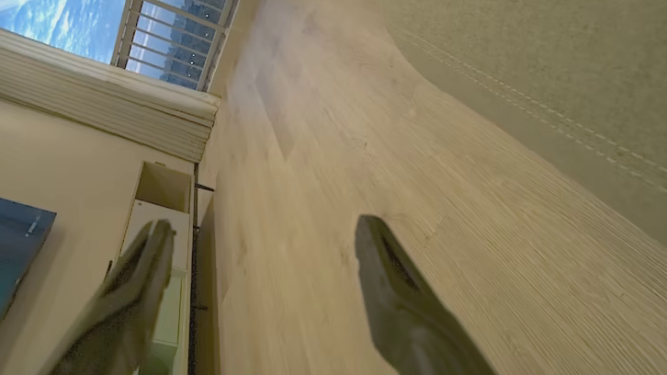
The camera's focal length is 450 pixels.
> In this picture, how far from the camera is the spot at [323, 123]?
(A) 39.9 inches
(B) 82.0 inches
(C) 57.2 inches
(C)
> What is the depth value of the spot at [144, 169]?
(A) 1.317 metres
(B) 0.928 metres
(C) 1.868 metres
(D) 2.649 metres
(D)
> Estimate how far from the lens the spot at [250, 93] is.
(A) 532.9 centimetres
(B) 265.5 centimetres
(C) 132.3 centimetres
(B)
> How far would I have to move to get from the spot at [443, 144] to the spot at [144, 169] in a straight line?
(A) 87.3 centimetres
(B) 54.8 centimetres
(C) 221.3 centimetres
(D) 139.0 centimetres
(C)
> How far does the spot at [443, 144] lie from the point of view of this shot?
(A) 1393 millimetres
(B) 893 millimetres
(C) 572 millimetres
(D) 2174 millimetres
(B)
